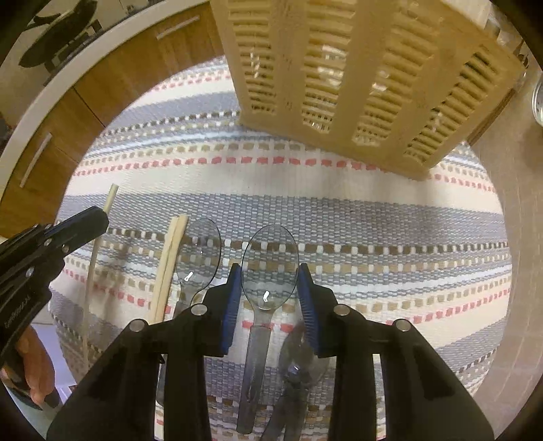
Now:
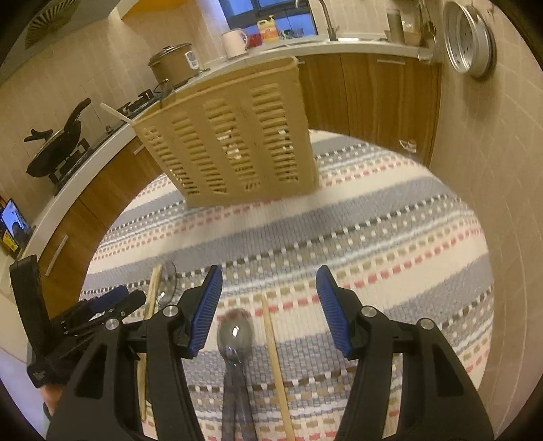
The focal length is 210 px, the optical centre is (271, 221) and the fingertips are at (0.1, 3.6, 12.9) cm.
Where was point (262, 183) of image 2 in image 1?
[384, 144]
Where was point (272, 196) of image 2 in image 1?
[381, 164]
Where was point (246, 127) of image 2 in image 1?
[433, 76]
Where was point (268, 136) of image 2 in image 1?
[448, 105]
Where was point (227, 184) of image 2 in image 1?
[334, 121]
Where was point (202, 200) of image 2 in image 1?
[271, 125]
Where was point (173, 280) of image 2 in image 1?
[209, 249]
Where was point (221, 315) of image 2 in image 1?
[288, 324]
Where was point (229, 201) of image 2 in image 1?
[317, 143]
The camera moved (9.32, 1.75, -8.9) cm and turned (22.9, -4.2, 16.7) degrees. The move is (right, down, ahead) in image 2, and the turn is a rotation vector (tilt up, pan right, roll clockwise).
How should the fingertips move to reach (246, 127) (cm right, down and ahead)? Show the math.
In image 1: (433, 76)
Lens distortion: too large to triangulate
Depth: about 17.7 cm
Right of the camera: about -2.3 cm
Down from the camera: about -8.6 cm
Offset = (right, down, depth) - fingertips = (-2.3, -8.6, 17.7) - (0.1, 3.6, 12.9) = (-2.4, -12.2, 4.8) cm
Between the fingers? no
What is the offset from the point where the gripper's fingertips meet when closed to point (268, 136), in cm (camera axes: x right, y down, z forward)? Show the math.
In image 1: (448, 105)
Lens distortion: too large to triangulate
Depth: about 18.5 cm
Right of the camera: about -0.3 cm
Down from the camera: about -8.0 cm
Offset = (right, down, depth) - fingertips = (-0.3, -8.0, 18.5) - (0.1, 3.6, 12.9) = (-0.4, -11.6, 5.6) cm
Between the fingers? no
